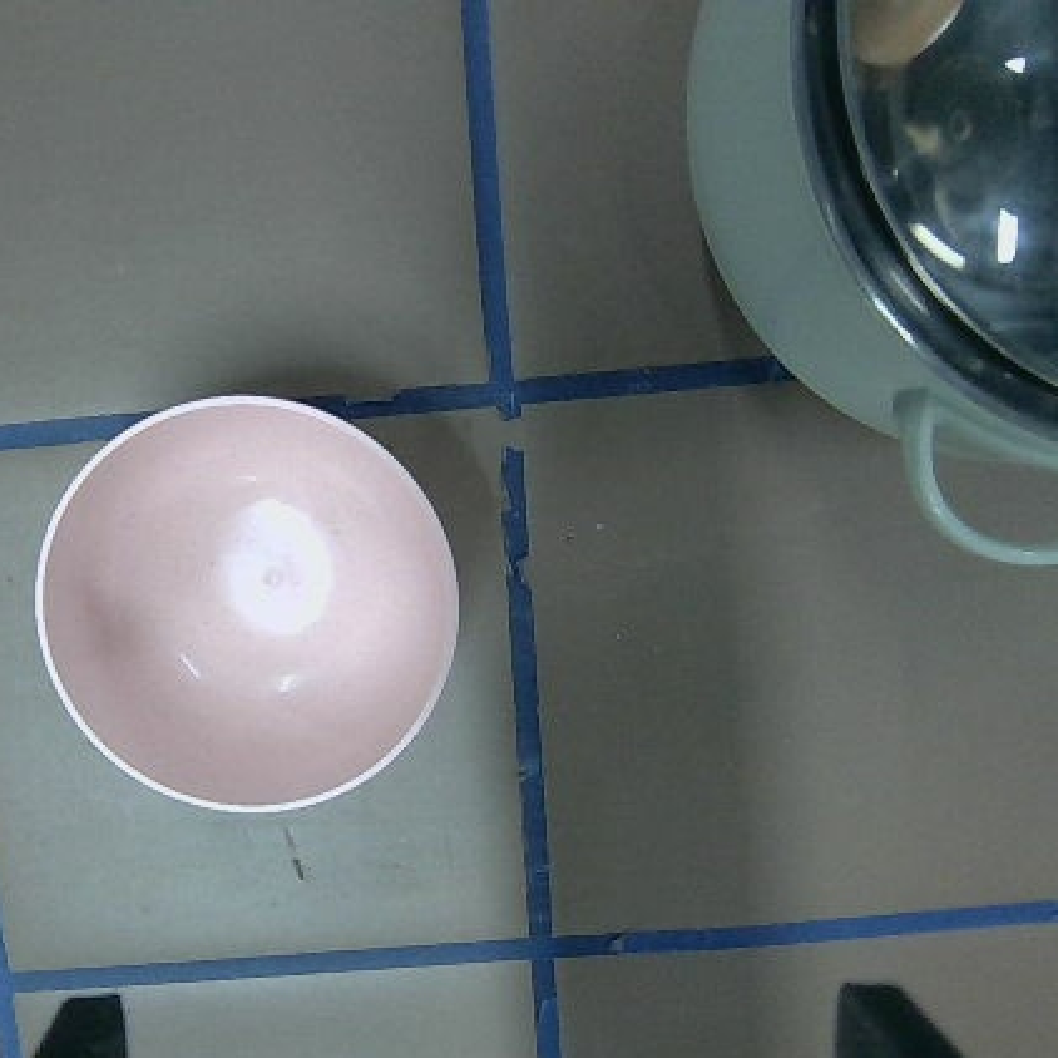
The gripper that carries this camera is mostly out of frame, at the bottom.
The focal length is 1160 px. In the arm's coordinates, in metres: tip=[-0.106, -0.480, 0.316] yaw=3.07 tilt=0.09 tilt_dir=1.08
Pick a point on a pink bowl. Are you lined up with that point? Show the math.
Pink bowl: at (251, 590)
Going straight down, the gripper lands at: (445, 636)
Gap right in the image ≈ -0.077 m
Gap up in the image ≈ 0.006 m
Image right, in the arm's axes = (cos(yaw), sin(yaw)) = (cos(3.07), sin(3.07)) = (-0.997, 0.072)
Image up, in the arm's axes = (-sin(yaw), cos(yaw)) = (-0.072, -0.997)
Move = gap right × image right + gap up × image up = -0.077 × (-0.997, 0.072) + 0.006 × (-0.072, -0.997) = (0.076, -0.012) m
Goal = tip + move = (-0.106, -0.480) + (0.076, -0.012) = (-0.030, -0.492) m
Length of the move = √(0.076² + (-0.012)²) = 0.077 m
Lined up (within 0.02 m)? 0.077 ≥ 0.02, so no
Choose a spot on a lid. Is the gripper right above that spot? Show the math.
Lid: at (1014, 126)
Going straight down, the gripper lands at: (445, 636)
Gap right in the image ≈ 0.192 m
Gap up in the image ≈ 0.171 m
Image right, in the arm's axes = (cos(yaw), sin(yaw)) = (cos(3.07), sin(3.07)) = (-0.997, 0.072)
Image up, in the arm's axes = (-sin(yaw), cos(yaw)) = (-0.072, -0.997)
Move = gap right × image right + gap up × image up = 0.192 × (-0.997, 0.072) + 0.171 × (-0.072, -0.997) = (-0.204, -0.157) m
Goal = tip + move = (-0.106, -0.480) + (-0.204, -0.157) = (-0.310, -0.637) m
Length of the move = √((-0.204)² + (-0.157)²) = 0.257 m
Lined up (within 0.02 m)? 0.257 ≥ 0.02, so no
